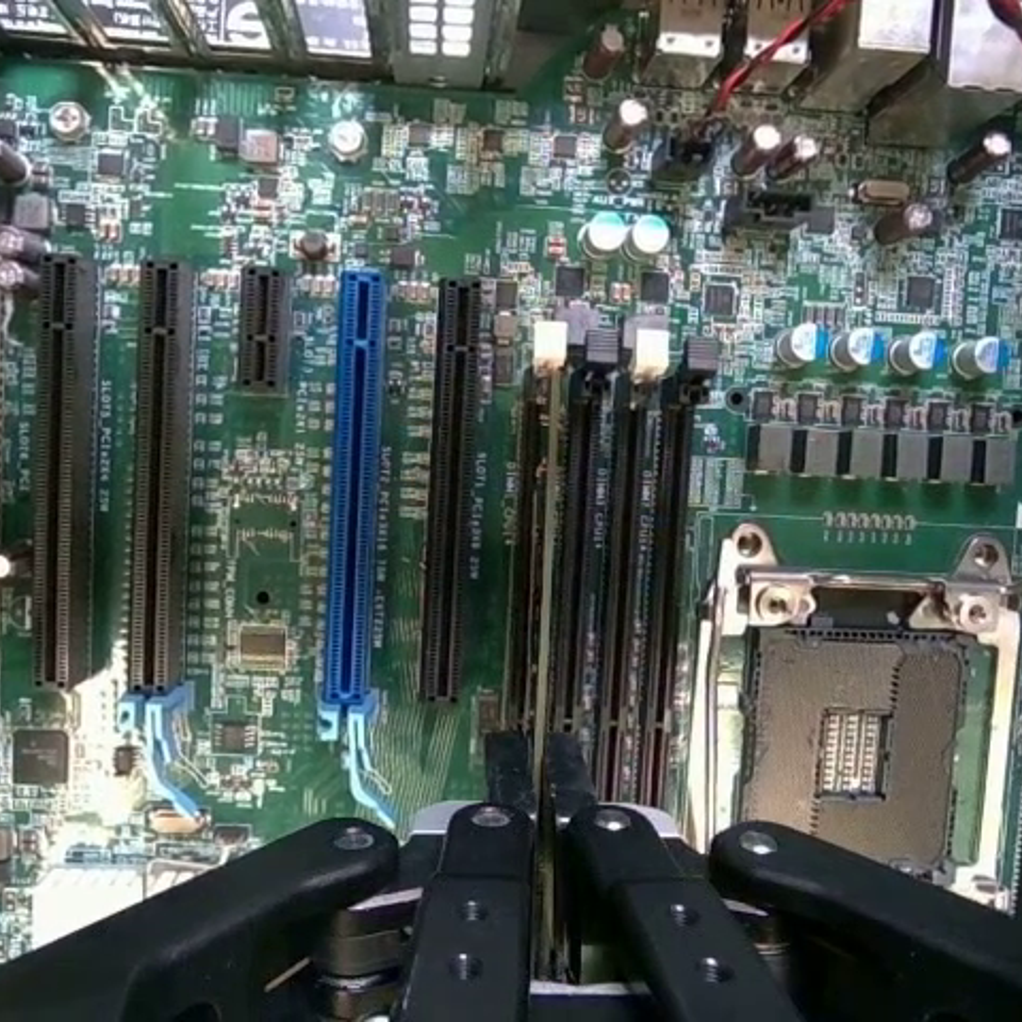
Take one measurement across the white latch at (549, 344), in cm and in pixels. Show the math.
Real span: about 1.1 cm
Opposite edges: (549, 320), (549, 375)
Span in pixels = 375 - 320 = 55 px
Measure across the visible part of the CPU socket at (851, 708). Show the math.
Real span: about 7.7 cm
Opposite edges: (692, 696), (1012, 721)
Span in pixels = sqrt((1012 - 692)^2 + (721 - 696)^2) = 321 px
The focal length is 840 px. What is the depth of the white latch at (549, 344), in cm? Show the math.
Depth = focal length * real span / span in pixels = 840 * 1.1 / 55 = 16.8 cm
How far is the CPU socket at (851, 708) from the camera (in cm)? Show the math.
Depth = focal length * real span / span in pixels = 840 * 7.7 / 321 = 20.1 cm
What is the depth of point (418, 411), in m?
0.183
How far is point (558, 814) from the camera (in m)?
0.121
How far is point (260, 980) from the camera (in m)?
0.089
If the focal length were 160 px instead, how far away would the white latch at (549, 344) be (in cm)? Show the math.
Depth = focal length * real span / span in pixels = 160 * 1.1 / 55 = 3.2 cm
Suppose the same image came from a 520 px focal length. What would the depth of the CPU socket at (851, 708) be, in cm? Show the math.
Depth = focal length * real span / span in pixels = 520 * 7.7 / 321 = 12.5 cm
